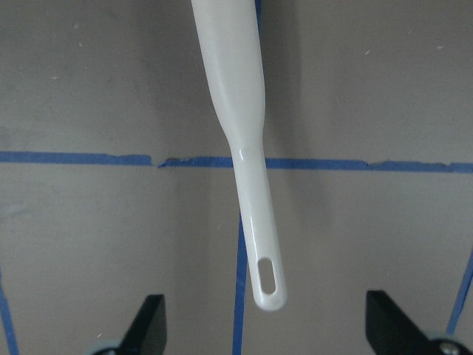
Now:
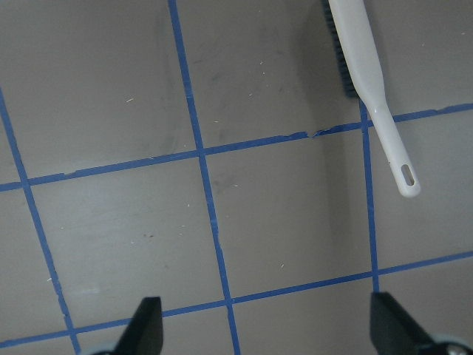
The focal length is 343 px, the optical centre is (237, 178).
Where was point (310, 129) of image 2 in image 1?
[156, 153]
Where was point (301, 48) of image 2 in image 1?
[151, 14]
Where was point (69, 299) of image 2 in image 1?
out of view
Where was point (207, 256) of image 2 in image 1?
out of view
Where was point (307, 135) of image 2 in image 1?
[150, 162]
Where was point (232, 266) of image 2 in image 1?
[23, 325]
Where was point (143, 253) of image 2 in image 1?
out of view
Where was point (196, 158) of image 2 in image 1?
out of view
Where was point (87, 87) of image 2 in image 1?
out of view
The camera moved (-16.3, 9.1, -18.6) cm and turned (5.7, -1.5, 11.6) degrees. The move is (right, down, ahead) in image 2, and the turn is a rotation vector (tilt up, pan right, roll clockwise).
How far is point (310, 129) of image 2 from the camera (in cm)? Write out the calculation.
In image 1: (156, 153)
Lens distortion: small
With the camera's turn undone = (156, 153) rotated by (-5.7, 1.5, -11.6) degrees = (165, 203)
Parallax in x = 165 - 310 = -145 px
Pixels from centre = 165 - 237 = -72 px
Depth = (focal length * move right - pixels from centre * move ahead) / parallax = (343 * (-16.3) - (-72) * (-18.6)) / (-145) = (-5590.9 - 1339.2) / (-145) = -6930.1 / (-145) = 47.8 cm
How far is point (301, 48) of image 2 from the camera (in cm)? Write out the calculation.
In image 1: (151, 14)
Lens distortion: small
With the camera's turn undone = (151, 14) rotated by (-5.7, 1.5, -11.6) degrees = (137, 73)
Parallax in x = 137 - 301 = -164 px
Pixels from centre = 137 - 237 = -100 px
Depth = (focal length * move right - pixels from centre * move ahead) / parallax = (343 * (-16.3) - (-100) * (-18.6)) / (-164) = (-5590.9 - 1860) / (-164) = -7450.9 / (-164) = 45.4 cm
